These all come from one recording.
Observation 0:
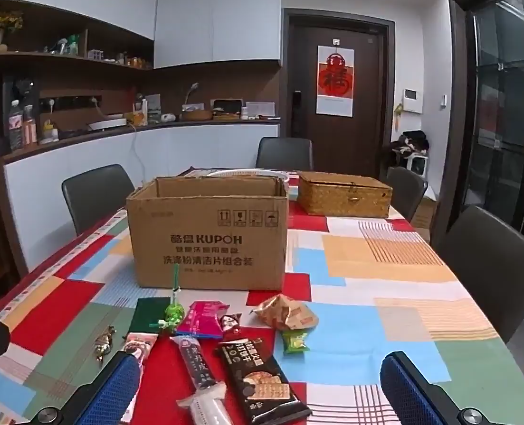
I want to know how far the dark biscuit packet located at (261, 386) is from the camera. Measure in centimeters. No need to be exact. About 25 cm from the camera.
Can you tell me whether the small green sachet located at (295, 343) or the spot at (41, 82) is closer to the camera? The small green sachet located at (295, 343) is closest.
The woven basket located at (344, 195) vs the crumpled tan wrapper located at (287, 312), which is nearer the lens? It's the crumpled tan wrapper.
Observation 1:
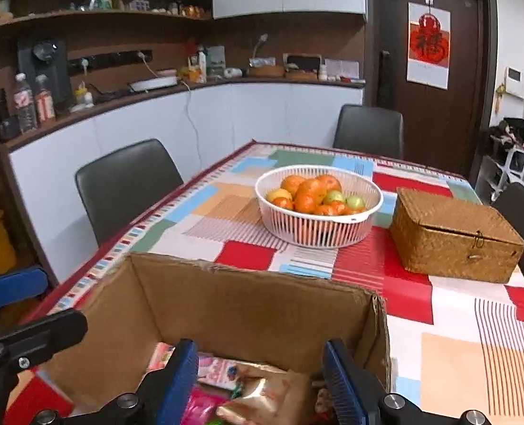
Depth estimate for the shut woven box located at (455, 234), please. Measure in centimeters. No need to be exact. Looks like 40 cm.
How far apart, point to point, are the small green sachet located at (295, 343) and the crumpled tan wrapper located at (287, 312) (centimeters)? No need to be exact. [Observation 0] Somewhere around 4 cm.
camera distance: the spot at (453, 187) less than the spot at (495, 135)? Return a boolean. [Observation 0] False
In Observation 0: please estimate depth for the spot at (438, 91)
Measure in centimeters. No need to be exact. Roughly 190 cm.
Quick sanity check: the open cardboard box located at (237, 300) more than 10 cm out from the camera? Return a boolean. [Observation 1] True
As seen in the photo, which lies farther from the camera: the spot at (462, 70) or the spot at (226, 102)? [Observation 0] The spot at (226, 102), I'd say.
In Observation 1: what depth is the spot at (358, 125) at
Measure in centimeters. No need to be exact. Depth: 154 cm.
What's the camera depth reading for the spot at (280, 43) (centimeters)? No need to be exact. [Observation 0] Close to 198 cm.
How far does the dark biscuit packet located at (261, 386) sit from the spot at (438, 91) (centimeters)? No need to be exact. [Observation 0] Approximately 246 cm.
